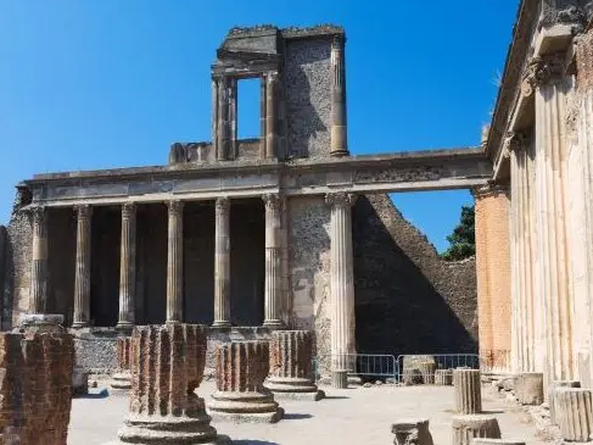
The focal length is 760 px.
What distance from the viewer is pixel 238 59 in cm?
2637

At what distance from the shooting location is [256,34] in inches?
1051

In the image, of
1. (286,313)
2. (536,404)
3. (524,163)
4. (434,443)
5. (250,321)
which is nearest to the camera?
(434,443)

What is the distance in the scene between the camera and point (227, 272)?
23.4 m

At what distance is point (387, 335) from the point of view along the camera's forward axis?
91.3 ft

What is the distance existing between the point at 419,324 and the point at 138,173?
1150 cm

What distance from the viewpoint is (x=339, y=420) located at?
1223 centimetres

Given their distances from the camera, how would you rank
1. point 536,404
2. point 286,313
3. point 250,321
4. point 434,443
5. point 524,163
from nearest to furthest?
point 434,443 → point 536,404 → point 524,163 → point 286,313 → point 250,321

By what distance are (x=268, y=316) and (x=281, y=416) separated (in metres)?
10.3

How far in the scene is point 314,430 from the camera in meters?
10.9

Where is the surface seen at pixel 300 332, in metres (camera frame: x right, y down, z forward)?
(0.08, 2.30, 15.88)

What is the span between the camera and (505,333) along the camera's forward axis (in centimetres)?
1871

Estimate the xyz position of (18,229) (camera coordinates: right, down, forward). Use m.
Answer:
(-9.71, 0.26, 26.48)

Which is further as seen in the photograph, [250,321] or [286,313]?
[250,321]

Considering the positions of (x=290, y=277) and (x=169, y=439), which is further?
(x=290, y=277)

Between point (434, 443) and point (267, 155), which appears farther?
point (267, 155)

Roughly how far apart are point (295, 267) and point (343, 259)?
1.69 metres

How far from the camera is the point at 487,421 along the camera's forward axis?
8208 mm

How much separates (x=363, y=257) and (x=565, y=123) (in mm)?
17980

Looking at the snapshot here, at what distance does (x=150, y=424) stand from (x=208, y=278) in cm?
1923

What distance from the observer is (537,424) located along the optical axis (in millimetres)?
10144

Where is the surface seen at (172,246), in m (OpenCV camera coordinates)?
(-3.93, 0.77, 23.99)

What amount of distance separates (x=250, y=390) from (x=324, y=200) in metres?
11.4
